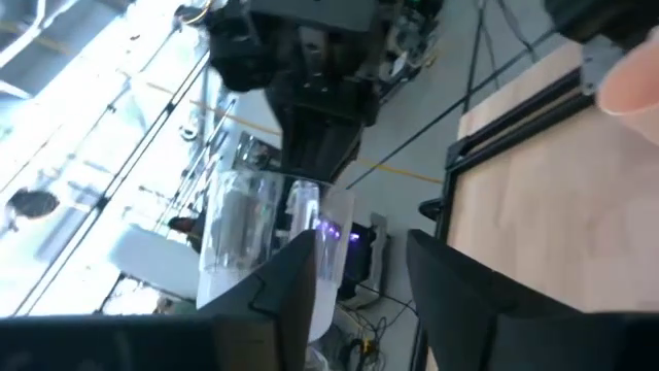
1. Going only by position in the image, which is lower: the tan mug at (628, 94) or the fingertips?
the fingertips
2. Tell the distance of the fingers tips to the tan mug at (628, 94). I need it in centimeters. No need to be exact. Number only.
41
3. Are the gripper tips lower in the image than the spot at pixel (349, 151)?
yes
